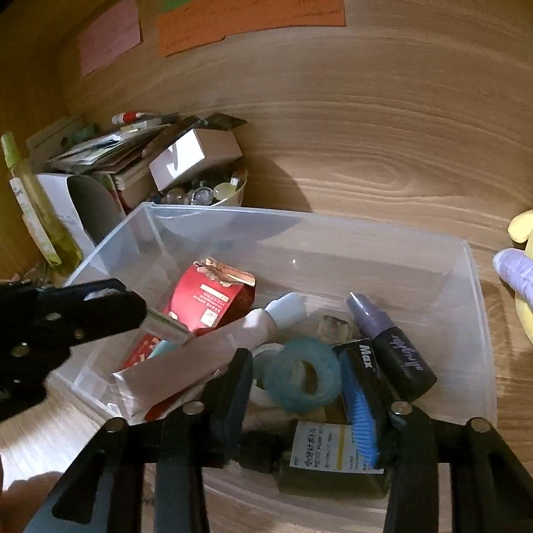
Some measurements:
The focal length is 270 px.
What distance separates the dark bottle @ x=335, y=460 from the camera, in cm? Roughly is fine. 10
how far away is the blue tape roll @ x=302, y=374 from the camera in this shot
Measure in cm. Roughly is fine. 13
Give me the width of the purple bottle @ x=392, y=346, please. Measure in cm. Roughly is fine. 2
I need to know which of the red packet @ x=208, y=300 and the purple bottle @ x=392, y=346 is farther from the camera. red packet
